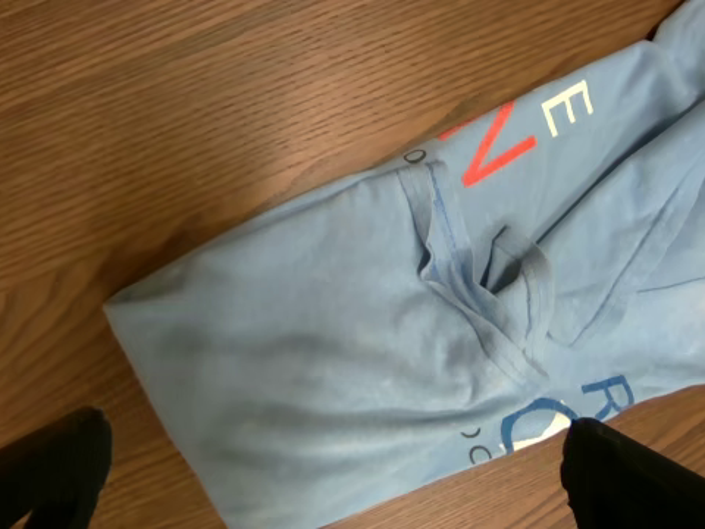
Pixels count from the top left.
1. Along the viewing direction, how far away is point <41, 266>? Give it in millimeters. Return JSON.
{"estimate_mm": 269}
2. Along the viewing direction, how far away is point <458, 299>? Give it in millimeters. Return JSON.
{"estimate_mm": 309}
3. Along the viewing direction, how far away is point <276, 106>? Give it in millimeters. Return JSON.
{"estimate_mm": 279}
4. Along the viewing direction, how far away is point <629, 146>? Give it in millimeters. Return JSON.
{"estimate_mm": 322}
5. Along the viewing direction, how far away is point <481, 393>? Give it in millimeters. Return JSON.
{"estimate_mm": 322}
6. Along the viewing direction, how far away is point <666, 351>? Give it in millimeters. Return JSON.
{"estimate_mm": 349}
